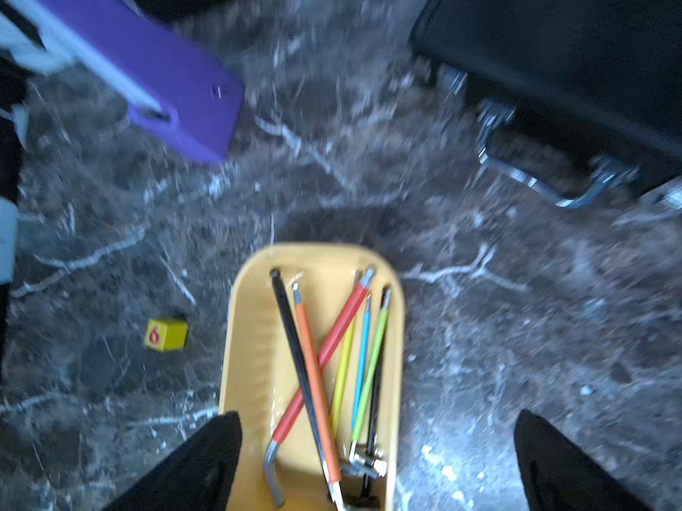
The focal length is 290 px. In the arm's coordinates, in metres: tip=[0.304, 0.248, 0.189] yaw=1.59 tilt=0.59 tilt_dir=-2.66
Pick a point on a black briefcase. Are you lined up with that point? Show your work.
Black briefcase: at (648, 86)
Going straight down, the gripper lands at: (431, 329)
Offset right in the image ≈ 0.149 m
Offset up in the image ≈ 0.167 m
Image right, in the arm's axes = (cos(yaw), sin(yaw)) = (cos(1.59), sin(1.59)) = (-0.019, 1.000)
Image up, in the arm's axes = (-sin(yaw), cos(yaw)) = (-1.000, -0.019)
Move = offset right × image right + offset up × image up = 0.149 × (-0.019, 1.000) + 0.167 × (-1.000, -0.019) = (-0.170, 0.146) m
Target = tip + move = (0.304, 0.248) + (-0.170, 0.146) = (0.134, 0.394) m
Distance to move = √((-0.170)² + 0.146²) = 0.224 m
Lined up (within 0.02 m)? 0.224 ≥ 0.02, so no
